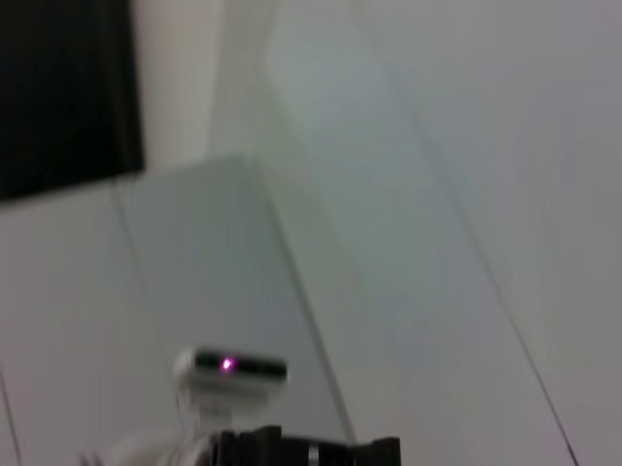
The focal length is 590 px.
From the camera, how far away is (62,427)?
51.93 inches

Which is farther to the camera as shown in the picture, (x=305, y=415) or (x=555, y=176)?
(x=305, y=415)

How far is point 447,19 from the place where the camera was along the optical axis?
65.8cm

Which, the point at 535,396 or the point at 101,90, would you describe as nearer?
the point at 535,396

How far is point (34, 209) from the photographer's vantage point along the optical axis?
1428 mm

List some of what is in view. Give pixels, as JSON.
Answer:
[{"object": "pink light", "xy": [228, 367]}]

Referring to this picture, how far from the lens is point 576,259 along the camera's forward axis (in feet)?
1.88

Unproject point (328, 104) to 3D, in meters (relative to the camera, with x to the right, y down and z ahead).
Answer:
(0.018, -0.223, 1.005)

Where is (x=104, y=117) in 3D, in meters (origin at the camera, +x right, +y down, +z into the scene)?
(-1.361, -0.746, 3.786)

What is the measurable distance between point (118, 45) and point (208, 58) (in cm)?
186.3

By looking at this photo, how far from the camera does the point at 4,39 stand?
10.971ft

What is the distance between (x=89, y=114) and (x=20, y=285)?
8.721 feet

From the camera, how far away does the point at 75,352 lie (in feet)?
4.46

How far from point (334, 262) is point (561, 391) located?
0.58 m

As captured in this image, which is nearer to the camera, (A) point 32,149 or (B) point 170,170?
(B) point 170,170

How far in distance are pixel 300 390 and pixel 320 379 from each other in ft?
0.17

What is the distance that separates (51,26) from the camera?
3372mm

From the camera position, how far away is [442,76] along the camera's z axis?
0.69m
